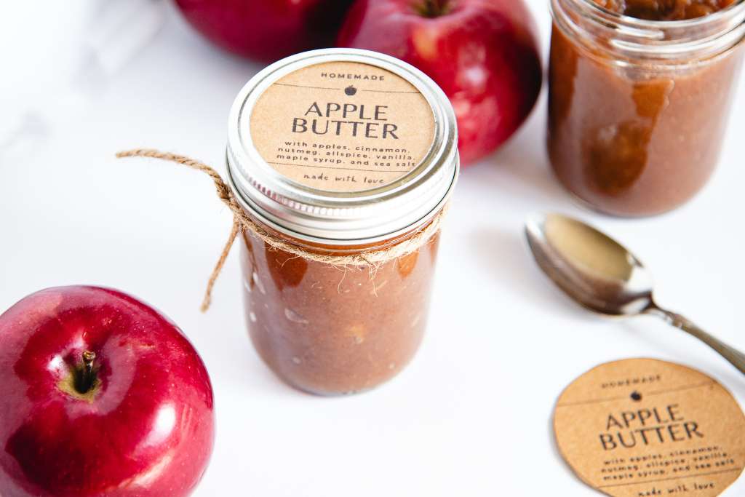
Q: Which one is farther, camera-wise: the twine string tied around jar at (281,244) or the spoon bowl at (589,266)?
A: The spoon bowl
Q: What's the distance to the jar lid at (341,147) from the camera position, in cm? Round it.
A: 44 centimeters
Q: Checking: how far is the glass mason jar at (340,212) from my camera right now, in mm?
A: 419 millimeters
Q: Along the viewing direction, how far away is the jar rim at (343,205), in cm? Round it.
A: 42 centimeters
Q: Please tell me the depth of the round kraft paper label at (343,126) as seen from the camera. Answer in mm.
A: 444 millimeters
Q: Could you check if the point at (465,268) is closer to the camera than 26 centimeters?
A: No
